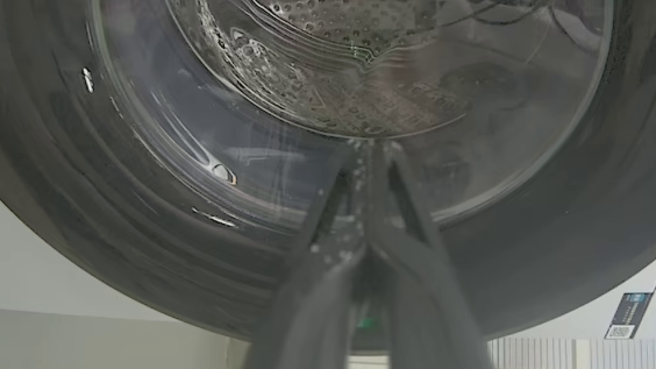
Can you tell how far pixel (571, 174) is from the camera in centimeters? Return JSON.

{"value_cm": 35.5}

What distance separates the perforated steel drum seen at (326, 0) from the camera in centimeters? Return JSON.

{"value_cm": 36.9}

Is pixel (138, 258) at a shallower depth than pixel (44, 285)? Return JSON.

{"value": true}

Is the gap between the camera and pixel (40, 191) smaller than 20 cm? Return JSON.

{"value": false}

